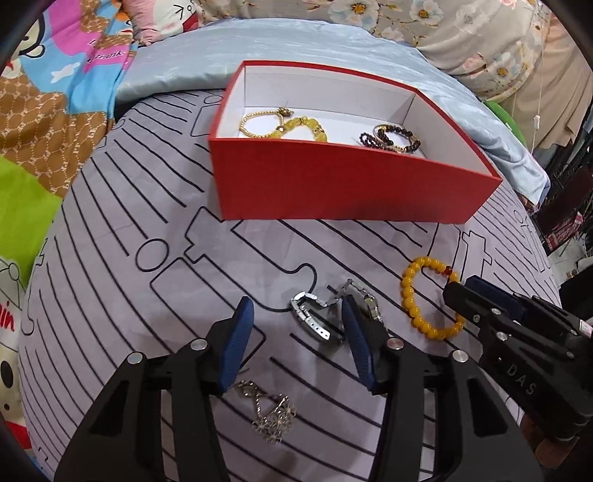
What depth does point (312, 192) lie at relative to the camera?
0.136 meters

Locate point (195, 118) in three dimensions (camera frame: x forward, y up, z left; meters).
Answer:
(0.219, 0.142, 0.117)

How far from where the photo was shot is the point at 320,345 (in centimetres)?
11.9

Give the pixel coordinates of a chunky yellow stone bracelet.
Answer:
(300, 128)

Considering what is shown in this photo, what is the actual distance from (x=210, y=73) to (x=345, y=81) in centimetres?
18.3

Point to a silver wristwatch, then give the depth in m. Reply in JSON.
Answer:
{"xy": [322, 331], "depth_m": 0.117}

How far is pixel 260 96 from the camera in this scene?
0.232 metres

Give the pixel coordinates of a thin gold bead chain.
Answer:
(256, 124)

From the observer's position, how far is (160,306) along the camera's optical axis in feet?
0.377

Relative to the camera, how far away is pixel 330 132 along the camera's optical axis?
227mm

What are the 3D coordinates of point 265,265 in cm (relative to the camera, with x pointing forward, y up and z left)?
(14.0, -1.5, 1.9)

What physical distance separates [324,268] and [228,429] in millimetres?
114

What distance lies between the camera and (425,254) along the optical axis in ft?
0.521

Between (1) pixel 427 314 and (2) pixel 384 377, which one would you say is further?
(1) pixel 427 314

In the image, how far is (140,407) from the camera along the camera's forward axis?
4.3cm

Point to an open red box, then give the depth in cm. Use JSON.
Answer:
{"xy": [333, 185], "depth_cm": 13.1}

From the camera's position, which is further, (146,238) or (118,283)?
(146,238)

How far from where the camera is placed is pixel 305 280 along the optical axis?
13.8cm

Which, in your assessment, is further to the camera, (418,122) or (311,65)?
(418,122)

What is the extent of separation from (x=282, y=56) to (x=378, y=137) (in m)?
0.235

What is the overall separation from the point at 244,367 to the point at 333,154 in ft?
0.402

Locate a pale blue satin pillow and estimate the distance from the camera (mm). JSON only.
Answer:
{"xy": [296, 44], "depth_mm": 375}

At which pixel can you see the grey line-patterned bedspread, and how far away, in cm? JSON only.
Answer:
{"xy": [111, 296], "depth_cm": 10.9}
